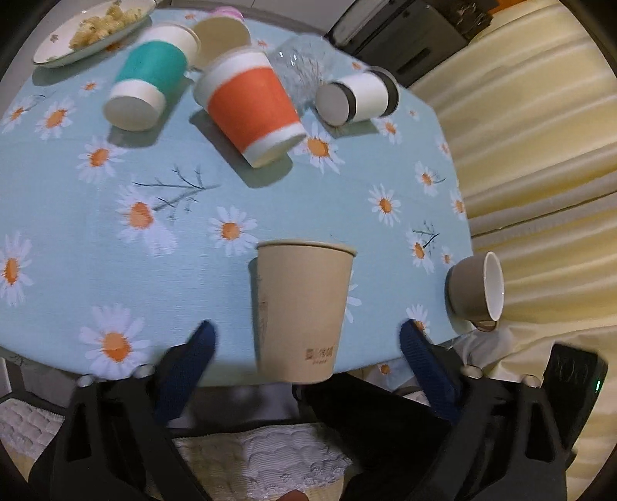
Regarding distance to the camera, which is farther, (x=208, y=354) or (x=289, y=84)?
(x=289, y=84)

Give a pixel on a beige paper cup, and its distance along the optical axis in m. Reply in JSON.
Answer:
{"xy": [301, 308], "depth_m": 0.134}

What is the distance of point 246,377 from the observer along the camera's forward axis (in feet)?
0.536

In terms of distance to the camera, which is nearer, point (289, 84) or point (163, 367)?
point (163, 367)

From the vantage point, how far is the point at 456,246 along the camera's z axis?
1.135 ft

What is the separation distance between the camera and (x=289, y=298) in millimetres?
135

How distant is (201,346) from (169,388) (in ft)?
0.098

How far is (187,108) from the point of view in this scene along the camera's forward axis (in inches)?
6.89

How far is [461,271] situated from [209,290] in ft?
1.013

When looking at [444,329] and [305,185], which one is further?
[444,329]

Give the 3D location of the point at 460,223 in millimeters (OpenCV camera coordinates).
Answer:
(275, -64, 370)

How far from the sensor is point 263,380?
0.169 metres

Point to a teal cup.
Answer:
(149, 79)

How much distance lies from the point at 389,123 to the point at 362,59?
858 mm

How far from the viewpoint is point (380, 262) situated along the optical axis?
0.818 ft

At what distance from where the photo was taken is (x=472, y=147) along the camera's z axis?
75.9 cm

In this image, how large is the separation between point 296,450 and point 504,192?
0.978 meters

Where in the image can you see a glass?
(297, 71)

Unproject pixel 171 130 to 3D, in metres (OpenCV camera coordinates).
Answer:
(-0.125, -0.114, 0.165)

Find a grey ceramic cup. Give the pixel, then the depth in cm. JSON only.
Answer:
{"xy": [476, 287], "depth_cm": 25.1}

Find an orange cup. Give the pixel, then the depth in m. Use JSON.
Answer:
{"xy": [253, 110], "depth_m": 0.148}

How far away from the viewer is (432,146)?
0.381 m

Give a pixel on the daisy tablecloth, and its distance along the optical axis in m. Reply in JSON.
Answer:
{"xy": [116, 239], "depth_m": 0.134}
